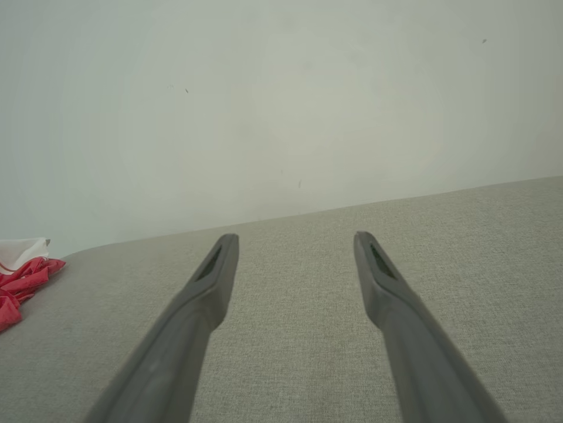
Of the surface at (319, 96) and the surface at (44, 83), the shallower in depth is the surface at (319, 96).
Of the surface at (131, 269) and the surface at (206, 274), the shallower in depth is the surface at (206, 274).
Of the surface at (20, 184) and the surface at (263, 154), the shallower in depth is the surface at (263, 154).
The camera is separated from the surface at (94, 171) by 74.7 centimetres.
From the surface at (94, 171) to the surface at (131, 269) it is 42.8 centimetres.
